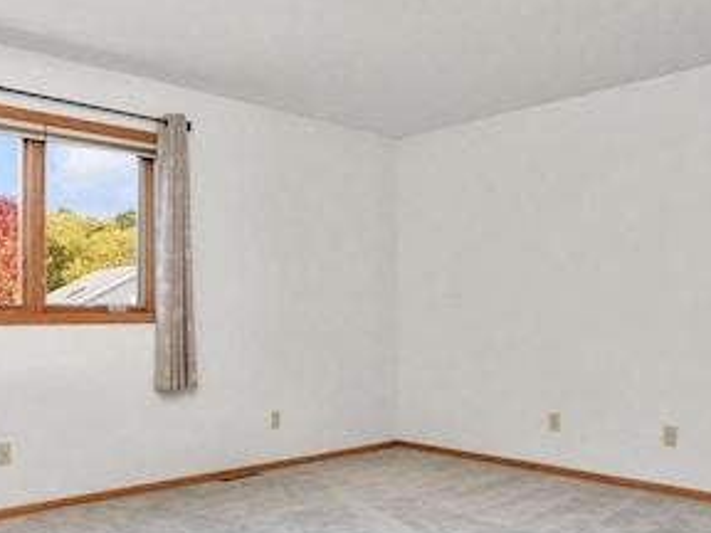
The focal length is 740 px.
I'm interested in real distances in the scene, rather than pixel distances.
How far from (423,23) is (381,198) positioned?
2.26m

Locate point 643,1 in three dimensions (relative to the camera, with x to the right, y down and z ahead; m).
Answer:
(1.22, -1.14, 3.47)

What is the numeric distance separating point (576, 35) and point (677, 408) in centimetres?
216

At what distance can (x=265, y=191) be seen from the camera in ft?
16.1

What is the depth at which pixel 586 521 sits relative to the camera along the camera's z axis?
3749mm

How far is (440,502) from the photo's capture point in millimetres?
4041

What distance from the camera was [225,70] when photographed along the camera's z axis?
13.7ft

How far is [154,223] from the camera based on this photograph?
4.30 m

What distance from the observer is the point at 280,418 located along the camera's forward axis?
16.1ft

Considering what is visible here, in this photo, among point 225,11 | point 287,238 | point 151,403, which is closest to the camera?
point 225,11

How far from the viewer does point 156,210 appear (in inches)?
166

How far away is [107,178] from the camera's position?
4161 millimetres

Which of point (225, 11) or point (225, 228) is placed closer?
point (225, 11)

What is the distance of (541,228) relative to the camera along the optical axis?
5092 millimetres

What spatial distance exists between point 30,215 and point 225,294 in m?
1.34

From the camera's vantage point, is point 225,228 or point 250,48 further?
point 225,228

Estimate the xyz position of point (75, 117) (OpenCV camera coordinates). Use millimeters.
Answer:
(-1526, -805, 3895)

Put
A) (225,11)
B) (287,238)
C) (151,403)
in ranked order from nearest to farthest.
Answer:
(225,11), (151,403), (287,238)

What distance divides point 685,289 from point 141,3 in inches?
130

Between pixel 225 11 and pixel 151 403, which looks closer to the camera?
pixel 225 11

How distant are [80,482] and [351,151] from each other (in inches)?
119

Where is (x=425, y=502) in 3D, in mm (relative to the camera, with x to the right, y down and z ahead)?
(362, 1283, 4035)

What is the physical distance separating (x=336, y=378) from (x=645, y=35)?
285 cm
